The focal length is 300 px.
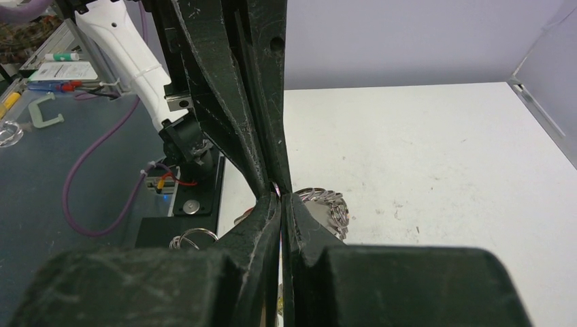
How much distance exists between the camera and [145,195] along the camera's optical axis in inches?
22.03

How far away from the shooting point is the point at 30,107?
0.710 meters

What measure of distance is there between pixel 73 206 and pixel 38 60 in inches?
23.20

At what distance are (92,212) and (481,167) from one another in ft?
2.475

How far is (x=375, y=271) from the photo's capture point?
0.032m

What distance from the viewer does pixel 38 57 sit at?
86.4cm

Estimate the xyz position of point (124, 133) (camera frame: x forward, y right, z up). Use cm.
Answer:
(66.0, -36.4, 6.5)

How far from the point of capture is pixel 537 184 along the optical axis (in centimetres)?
56.1

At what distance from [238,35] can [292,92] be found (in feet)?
2.021

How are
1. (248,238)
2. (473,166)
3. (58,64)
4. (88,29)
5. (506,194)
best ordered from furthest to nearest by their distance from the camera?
(58,64) > (473,166) > (506,194) > (88,29) > (248,238)

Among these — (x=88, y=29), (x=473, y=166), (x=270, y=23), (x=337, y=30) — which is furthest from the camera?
(x=337, y=30)

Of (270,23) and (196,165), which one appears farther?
(196,165)

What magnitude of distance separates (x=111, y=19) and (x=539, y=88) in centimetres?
92.0

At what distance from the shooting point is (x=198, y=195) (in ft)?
1.794

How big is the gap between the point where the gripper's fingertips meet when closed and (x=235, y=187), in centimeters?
43.2

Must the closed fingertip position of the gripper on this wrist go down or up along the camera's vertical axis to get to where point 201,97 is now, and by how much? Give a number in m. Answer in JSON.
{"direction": "up", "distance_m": 0.055}

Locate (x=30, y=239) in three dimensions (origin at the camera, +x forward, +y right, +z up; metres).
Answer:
(0.506, -0.443, -0.133)

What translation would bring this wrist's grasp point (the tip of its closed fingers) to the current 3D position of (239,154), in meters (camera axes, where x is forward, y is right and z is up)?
(0.016, -0.023, 0.023)

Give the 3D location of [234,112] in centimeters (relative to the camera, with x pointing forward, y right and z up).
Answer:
(14.2, -2.5, 2.4)

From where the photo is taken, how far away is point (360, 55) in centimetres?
73.2

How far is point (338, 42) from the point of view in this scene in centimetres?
70.4

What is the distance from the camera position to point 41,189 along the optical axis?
57.1 cm

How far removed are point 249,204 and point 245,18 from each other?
1.425 ft

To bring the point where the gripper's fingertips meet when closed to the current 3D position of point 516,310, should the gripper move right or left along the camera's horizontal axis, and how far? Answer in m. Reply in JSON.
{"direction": "right", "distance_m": 0.027}

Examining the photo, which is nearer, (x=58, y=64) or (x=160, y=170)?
(x=160, y=170)

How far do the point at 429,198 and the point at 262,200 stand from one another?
1.653 ft

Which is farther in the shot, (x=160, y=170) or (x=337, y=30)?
(x=337, y=30)
